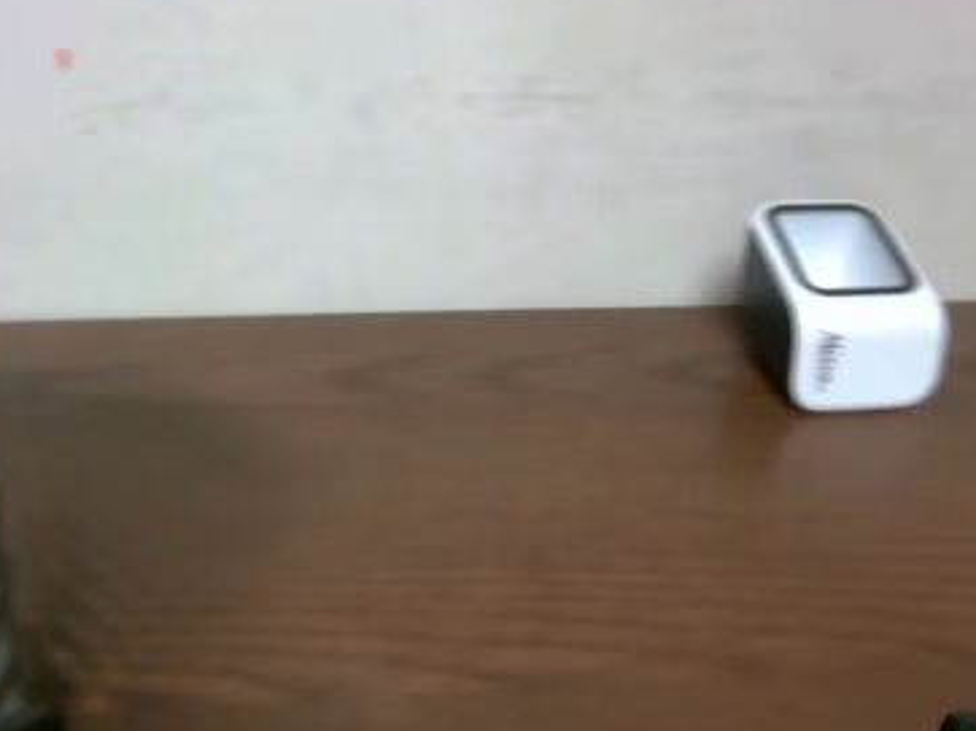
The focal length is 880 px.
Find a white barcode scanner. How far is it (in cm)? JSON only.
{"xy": [847, 314], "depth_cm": 47.3}
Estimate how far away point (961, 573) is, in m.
0.38
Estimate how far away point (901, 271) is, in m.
0.50
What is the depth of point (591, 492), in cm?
43.1
